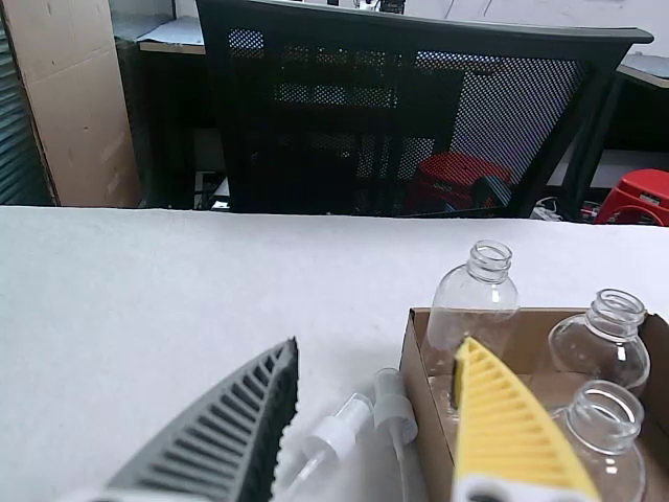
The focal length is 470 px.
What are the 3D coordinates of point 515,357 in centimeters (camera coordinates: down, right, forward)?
(7.8, 13.6, 35.8)

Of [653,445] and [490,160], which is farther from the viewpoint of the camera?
[490,160]

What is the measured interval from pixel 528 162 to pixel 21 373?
75.2 cm

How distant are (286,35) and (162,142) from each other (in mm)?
1566

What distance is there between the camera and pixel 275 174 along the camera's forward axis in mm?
800

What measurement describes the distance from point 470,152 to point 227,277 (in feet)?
1.637

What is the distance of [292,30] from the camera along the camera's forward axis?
626 mm

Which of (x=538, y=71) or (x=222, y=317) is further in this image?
(x=538, y=71)

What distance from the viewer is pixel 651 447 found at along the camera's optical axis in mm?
324

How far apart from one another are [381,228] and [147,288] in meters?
0.256

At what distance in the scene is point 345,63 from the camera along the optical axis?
0.680 metres

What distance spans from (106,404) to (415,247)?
0.325 meters

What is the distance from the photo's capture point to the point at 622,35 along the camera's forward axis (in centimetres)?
60.2

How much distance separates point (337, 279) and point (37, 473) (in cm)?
27.2

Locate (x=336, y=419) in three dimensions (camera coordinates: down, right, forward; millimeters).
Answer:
(105, 0, 298)

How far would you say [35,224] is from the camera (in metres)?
0.532

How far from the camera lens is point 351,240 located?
1.694ft

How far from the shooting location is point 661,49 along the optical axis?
2.119 metres

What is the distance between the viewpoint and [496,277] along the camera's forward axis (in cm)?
26.4

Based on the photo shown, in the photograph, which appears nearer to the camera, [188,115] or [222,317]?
[222,317]

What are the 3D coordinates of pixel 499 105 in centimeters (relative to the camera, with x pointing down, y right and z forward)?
(-22.7, 24.9, 72.3)

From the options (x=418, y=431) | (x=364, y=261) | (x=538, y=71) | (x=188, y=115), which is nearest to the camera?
(x=418, y=431)

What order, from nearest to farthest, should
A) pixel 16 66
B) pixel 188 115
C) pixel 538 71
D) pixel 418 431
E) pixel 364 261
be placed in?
pixel 418 431 < pixel 364 261 < pixel 538 71 < pixel 16 66 < pixel 188 115
